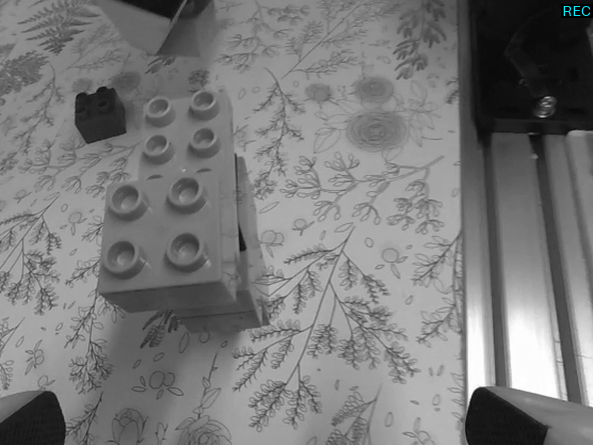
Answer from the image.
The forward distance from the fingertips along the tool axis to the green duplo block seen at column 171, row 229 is 3.1 cm.
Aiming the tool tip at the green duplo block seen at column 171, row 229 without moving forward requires 2.4 cm to the left and 3.1 cm up.
